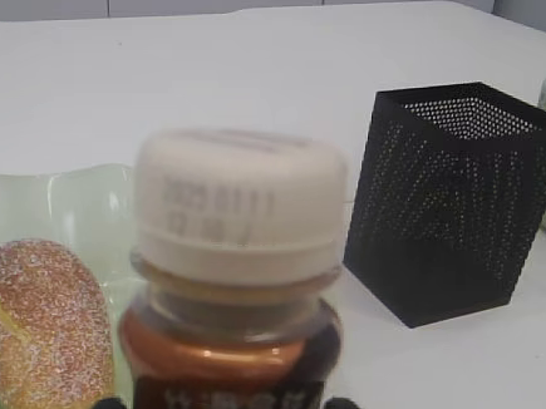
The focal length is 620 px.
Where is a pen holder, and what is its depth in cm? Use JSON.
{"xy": [465, 159], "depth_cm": 28.4}
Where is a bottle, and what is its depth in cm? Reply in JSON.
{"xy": [230, 335], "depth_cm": 9.4}
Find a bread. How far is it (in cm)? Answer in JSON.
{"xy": [29, 319], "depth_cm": 24.2}
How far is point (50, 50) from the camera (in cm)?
74.3
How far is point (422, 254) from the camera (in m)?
0.319
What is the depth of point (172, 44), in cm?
78.5
